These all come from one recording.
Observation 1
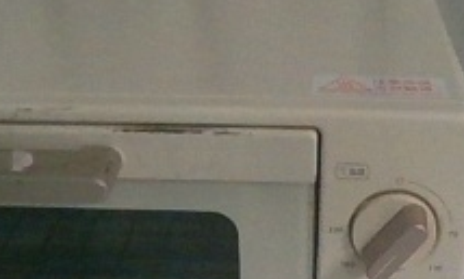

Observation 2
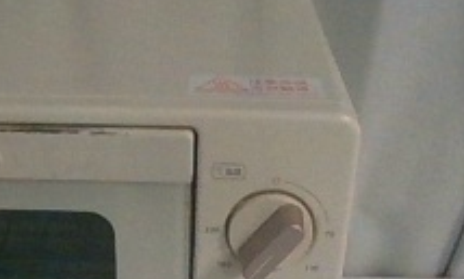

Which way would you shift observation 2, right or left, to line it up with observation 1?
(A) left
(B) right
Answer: B
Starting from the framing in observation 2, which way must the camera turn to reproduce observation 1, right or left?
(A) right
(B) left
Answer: B
